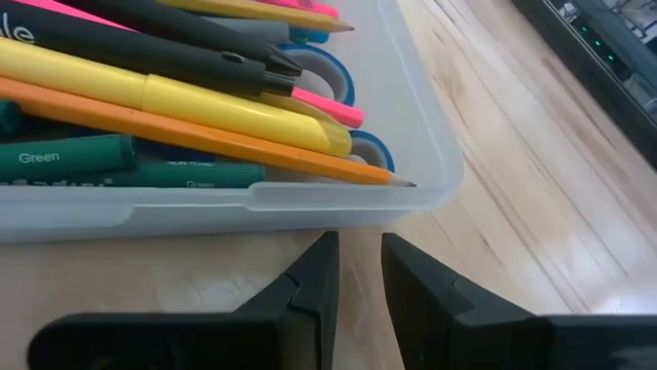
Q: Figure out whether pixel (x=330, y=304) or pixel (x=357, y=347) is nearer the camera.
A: pixel (x=330, y=304)
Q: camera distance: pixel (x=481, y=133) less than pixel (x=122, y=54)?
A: no
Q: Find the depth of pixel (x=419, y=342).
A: 0.074 m
